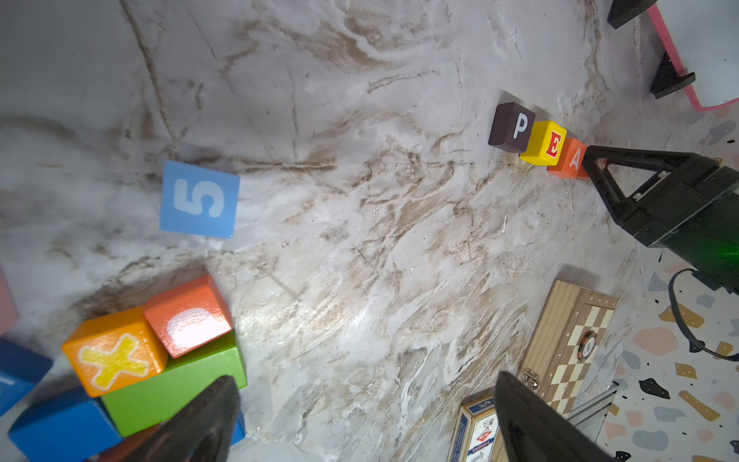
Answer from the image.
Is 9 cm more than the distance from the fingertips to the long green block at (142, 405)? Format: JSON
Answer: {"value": false}
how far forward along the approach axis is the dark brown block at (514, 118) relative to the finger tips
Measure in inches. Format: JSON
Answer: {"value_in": 6.1}
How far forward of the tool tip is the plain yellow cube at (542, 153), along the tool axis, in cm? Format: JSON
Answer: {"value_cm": 16.5}
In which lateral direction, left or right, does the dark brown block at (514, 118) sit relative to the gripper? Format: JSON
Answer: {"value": "right"}
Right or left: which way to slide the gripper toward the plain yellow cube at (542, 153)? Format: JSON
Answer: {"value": "right"}
